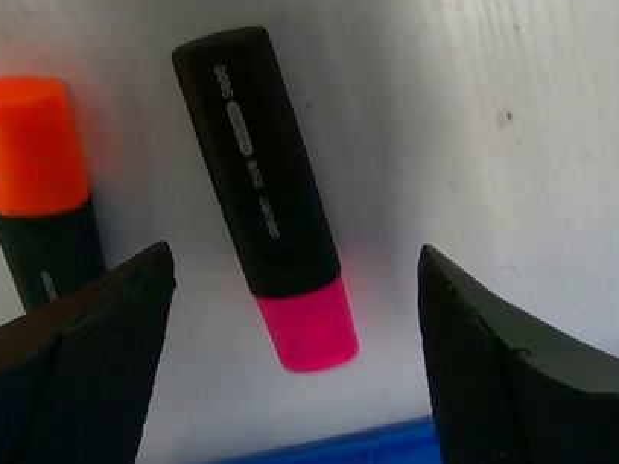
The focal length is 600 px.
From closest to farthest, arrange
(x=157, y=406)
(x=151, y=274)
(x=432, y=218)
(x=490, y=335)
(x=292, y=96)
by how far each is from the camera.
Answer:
(x=490, y=335) < (x=151, y=274) < (x=292, y=96) < (x=432, y=218) < (x=157, y=406)

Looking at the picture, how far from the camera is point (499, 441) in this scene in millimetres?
84

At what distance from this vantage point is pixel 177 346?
20.5 centimetres

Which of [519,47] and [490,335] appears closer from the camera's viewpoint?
[490,335]

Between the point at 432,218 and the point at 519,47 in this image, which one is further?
the point at 432,218

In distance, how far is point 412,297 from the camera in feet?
0.630

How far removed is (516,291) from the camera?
0.625 ft

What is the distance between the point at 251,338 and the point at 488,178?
94 mm

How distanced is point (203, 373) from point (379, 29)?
0.133 meters

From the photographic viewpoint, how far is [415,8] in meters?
0.139

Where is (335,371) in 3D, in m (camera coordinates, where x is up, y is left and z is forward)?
(-0.049, -0.009, 0.212)

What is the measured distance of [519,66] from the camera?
147 millimetres

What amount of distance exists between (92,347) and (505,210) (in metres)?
0.121

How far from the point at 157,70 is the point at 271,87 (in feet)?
0.102

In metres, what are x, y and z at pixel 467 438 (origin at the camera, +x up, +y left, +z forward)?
(-0.034, -0.026, 0.101)

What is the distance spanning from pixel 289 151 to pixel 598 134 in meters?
0.084

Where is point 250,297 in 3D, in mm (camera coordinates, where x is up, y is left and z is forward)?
(-21, 19, 192)

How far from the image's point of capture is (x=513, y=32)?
142mm

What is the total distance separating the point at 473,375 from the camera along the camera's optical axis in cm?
9.7

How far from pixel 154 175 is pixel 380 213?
6.5 centimetres

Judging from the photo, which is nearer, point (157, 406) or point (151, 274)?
point (151, 274)

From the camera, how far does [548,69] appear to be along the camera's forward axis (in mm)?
148

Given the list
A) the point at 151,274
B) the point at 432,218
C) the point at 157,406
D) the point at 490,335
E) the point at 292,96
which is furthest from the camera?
the point at 157,406
